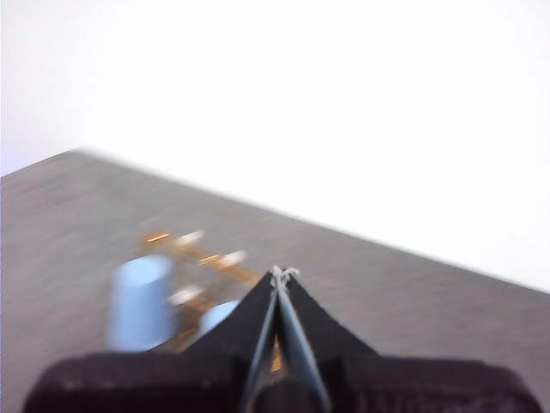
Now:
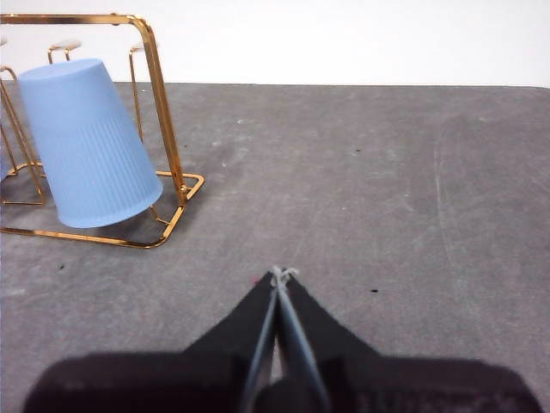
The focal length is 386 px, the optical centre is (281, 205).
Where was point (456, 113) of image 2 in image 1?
[507, 325]
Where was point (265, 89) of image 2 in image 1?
[355, 242]
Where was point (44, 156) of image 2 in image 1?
hidden
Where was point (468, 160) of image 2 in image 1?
hidden
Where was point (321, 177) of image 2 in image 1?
hidden
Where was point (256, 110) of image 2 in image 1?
[343, 270]
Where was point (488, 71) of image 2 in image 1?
out of view
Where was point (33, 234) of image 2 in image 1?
hidden
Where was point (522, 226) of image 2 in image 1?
out of view
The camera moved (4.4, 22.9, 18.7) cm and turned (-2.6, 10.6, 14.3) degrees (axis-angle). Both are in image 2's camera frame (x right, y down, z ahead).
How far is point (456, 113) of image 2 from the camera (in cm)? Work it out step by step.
Match in image 1: (507, 325)
Lens distortion: small
With the camera's turn undone = (507, 325) rotated by (2.6, -10.6, -14.3) degrees = (436, 251)
Disparity in y = 251 - 113 = 138 px
Pixels from centre = 251 - 205 = 46 px
Depth = (focal length * move down - pixels from centre * move ahead) / disparity = (386 * 22.9 - 46 * 18.7) / 138 = (8839.4 - 860.2) / 138 = 7979.2 / 138 = 57.8 cm
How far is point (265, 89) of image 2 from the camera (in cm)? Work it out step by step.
Match in image 1: (355, 242)
Lens distortion: small
With the camera's turn undone = (355, 242) rotated by (2.6, -10.6, -14.3) degrees = (288, 214)
Disparity in y = 214 - 89 = 125 px
Pixels from centre = 214 - 205 = 9 px
Depth = (focal length * move down - pixels from centre * move ahead) / disparity = (386 * 22.9 - 9 * 18.7) / 125 = (8839.4 - 168.3) / 125 = 8671.1 / 125 = 69.4 cm
